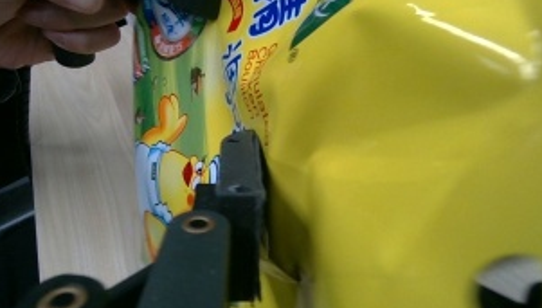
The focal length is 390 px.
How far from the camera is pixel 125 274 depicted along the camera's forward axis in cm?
23.2

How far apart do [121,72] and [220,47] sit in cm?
32.5

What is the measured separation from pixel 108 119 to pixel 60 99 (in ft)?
0.31

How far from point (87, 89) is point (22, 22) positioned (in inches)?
8.94

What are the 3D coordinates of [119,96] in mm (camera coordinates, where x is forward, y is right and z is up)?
(389, -156, 59)

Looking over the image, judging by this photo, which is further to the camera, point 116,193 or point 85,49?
point 116,193

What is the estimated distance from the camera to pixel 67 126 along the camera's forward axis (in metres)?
0.37

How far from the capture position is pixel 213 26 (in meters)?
0.15

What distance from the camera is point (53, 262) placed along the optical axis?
0.815 ft

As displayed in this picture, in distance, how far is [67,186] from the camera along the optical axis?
0.991 feet

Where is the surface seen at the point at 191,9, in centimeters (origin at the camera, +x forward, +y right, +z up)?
(13.9, -2.9, 5.3)

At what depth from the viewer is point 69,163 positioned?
12.74 inches

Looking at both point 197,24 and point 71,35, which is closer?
point 197,24

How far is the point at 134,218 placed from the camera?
0.866 feet

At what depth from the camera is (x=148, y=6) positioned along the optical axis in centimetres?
17.6

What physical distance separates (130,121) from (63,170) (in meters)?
0.07

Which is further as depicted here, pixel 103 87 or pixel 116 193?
pixel 103 87
